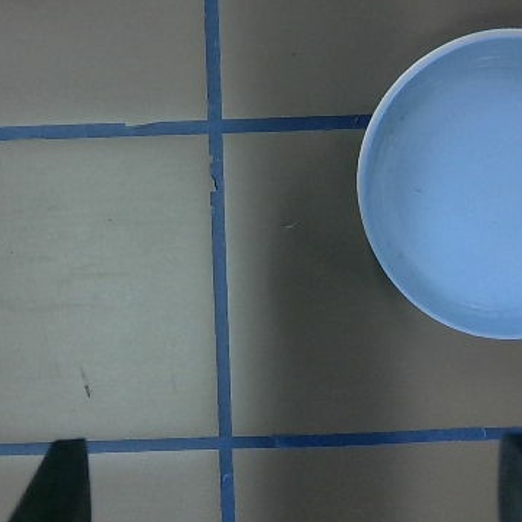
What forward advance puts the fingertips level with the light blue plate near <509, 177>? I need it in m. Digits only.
0.319

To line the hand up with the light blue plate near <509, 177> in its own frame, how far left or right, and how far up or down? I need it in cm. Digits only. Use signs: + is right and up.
+17.6, +4.5

